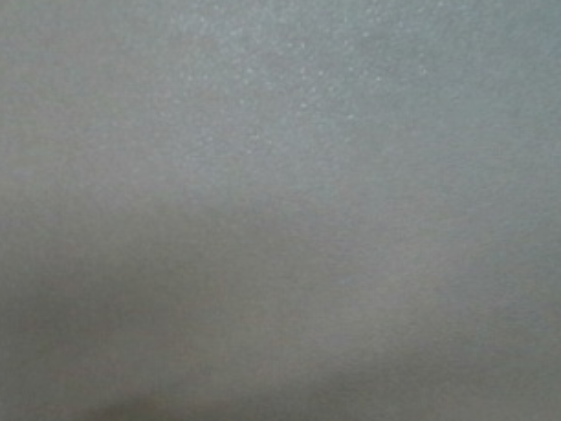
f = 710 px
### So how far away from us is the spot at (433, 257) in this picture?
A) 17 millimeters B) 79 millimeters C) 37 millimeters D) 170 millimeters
D

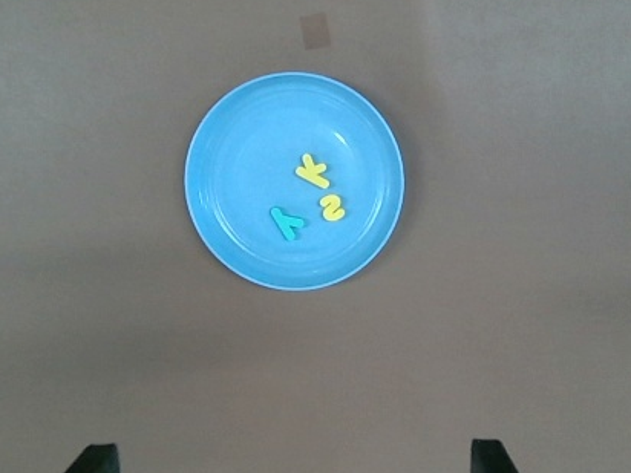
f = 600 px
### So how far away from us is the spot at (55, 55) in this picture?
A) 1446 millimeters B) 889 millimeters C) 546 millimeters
C

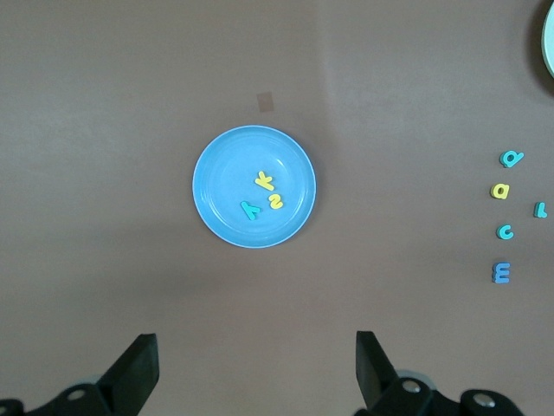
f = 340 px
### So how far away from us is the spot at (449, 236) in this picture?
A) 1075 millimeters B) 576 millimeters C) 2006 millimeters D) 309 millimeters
B

